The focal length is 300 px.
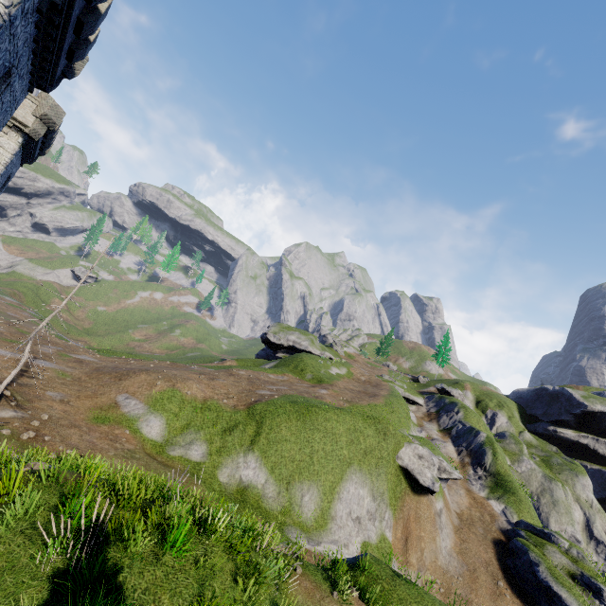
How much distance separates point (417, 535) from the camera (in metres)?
19.8

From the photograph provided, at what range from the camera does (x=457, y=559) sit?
65.6 ft

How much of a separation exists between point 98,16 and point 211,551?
63.9 ft

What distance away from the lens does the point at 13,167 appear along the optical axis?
83.5 ft

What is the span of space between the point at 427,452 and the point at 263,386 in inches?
555

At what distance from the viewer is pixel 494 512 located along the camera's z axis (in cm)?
2459

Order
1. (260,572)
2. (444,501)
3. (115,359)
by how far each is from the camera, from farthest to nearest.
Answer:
(115,359) → (444,501) → (260,572)

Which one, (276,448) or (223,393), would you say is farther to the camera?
(223,393)

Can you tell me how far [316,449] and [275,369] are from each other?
16072mm

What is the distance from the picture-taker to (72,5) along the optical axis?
10414mm

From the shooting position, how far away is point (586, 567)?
19375 millimetres

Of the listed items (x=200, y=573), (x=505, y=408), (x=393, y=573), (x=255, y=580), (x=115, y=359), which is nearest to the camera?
(x=200, y=573)

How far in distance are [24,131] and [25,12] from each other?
60.3 feet

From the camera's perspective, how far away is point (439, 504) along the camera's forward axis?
21.7 metres

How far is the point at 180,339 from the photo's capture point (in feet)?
261

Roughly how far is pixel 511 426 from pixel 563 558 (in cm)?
3059

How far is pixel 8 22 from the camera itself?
8.30m

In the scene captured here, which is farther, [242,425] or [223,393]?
[223,393]

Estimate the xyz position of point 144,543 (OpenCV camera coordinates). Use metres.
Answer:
(-3.41, 5.18, 6.52)

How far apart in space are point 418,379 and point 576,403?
22.8 m

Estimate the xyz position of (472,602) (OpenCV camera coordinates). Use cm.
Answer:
(997, 1757, 1777)

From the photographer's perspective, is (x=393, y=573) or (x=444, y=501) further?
(x=444, y=501)

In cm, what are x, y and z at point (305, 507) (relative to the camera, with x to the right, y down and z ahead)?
(14, 1219, 1809)
